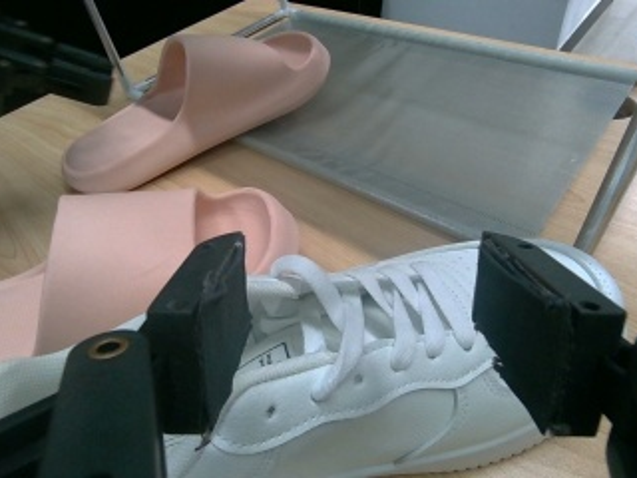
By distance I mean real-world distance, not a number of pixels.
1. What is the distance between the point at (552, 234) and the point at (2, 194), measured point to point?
~461 millimeters.
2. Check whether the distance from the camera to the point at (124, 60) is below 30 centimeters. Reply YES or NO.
NO.
